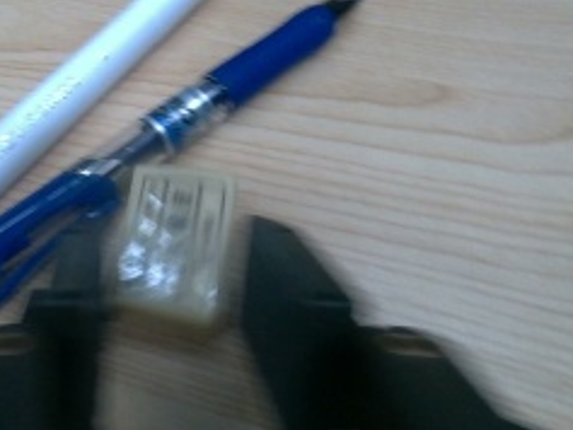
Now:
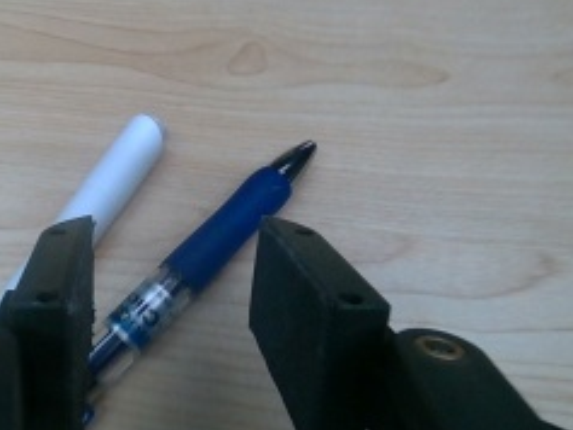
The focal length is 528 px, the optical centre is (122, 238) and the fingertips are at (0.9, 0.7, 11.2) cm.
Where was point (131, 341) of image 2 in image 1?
[166, 136]
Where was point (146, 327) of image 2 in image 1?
[182, 124]
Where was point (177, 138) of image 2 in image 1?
out of view
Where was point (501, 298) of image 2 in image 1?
[538, 145]
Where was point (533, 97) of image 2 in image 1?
out of view
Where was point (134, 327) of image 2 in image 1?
[170, 121]
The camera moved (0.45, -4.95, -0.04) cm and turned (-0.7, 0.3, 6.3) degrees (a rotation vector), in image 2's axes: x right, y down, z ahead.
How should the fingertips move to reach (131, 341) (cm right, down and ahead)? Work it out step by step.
Match in image 1: (166, 136)
Lens distortion: small
With the camera's turn undone = (166, 136) rotated by (0.7, -0.3, -6.3) degrees = (151, 125)
Parallax in y = 125 − 341 = -216 px
Pixels from centre = 125 − 238 = -113 px
Depth = (focal length × move down − pixels from centre × move ahead) / parallax = (528 × (-4.95) − (-113) × (-0.04)) / (-216) = (-2613.6 − 4.52) / (-216) = -2618.12 / (-216) = 12.1 cm
Right of the camera = (x − centre x) × depth / focal length = (131 − 122) × 12.1 / 528 = 0.2 cm
Down from the camera = (y − centre y) × depth / focal length = (341 − 238) × 12.1 / 528 = 2.4 cm
From the fingertips = (right, down, depth) − fingertips = (0.2, 2.4, 12.1) − (0.9, 0.7, 11.2) = (-0.7, 1.7, 0.9) cm
Between the fingers? no
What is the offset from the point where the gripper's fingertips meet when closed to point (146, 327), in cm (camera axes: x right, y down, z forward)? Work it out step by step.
Match in image 1: (182, 124)
Lens distortion: small
With the camera's turn undone = (182, 124) rotated by (0.7, -0.3, -6.3) degrees = (166, 112)
Parallax in y = 112 − 327 = -215 px
Pixels from centre = 112 − 238 = -126 px
Depth = (focal length × move down − pixels from centre × move ahead) / parallax = (528 × (-4.95) − (-126) × (-0.04)) / (-215) = (-2613.6 − 5.04) / (-215) = -2618.64 / (-215) = 12.2 cm
Right of the camera = (x − centre x) × depth / focal length = (146 − 122) × 12.2 / 528 = 0.6 cm
Down from the camera = (y − centre y) × depth / focal length = (327 − 238) × 12.2 / 528 = 2.1 cm
From the fingertips = (right, down, depth) − fingertips = (0.6, 2.1, 12.2) − (0.9, 0.7, 11.2) = (-0.3, 1.4, 1.0) cm
Between the fingers? maybe
